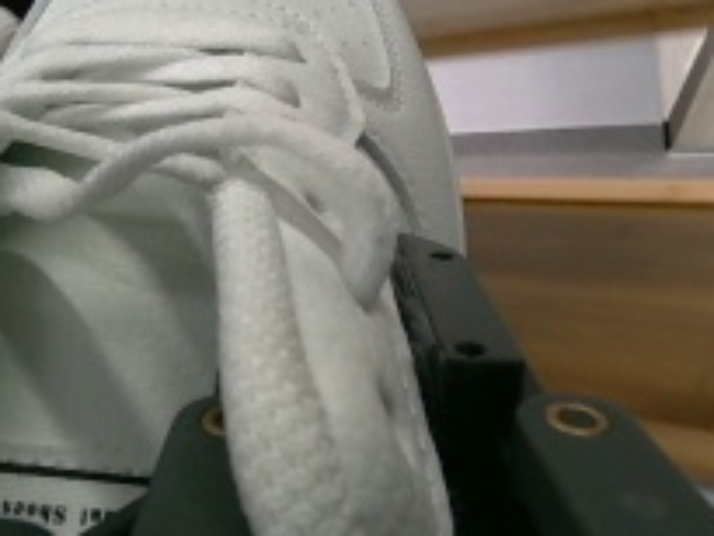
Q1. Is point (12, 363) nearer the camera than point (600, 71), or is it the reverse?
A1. point (12, 363)

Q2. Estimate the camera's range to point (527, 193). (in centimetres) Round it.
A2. 53 cm

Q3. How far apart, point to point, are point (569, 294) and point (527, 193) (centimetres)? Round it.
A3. 12 cm

